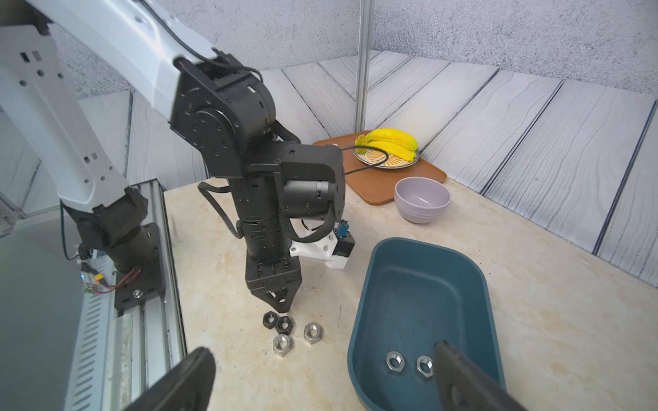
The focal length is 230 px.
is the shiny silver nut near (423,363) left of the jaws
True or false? False.
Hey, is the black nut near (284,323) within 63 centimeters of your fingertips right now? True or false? True.
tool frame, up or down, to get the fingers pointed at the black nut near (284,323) Down.
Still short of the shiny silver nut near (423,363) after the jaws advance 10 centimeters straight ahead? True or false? True.
